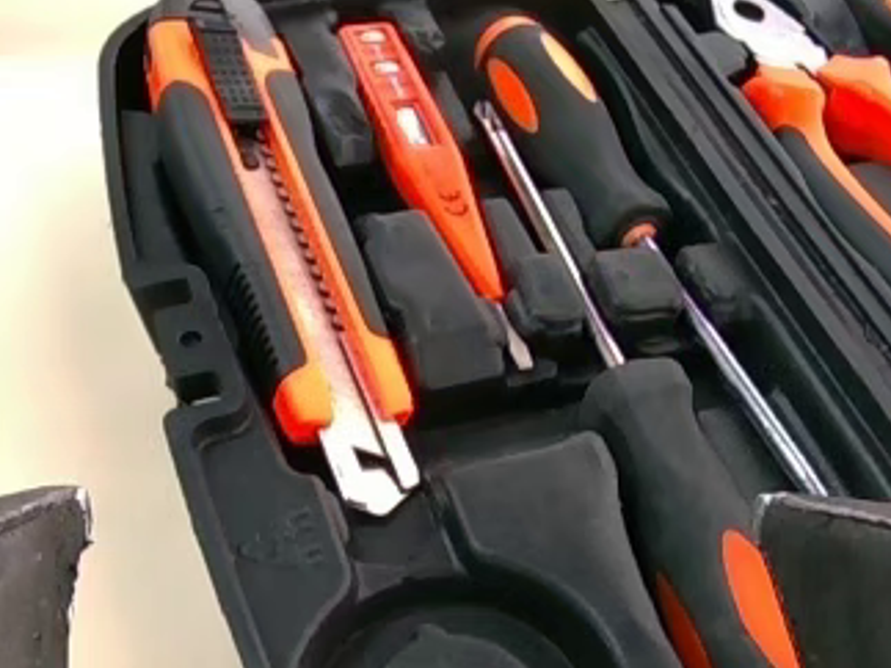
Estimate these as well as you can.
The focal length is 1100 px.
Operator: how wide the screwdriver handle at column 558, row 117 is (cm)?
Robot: 2.2 centimeters
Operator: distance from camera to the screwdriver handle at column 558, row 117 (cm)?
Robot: The depth is 27.6 centimeters.
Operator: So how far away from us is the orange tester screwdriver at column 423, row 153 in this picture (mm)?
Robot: It's about 269 millimeters away.
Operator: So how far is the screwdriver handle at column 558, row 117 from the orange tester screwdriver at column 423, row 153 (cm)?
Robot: 3.7 centimeters
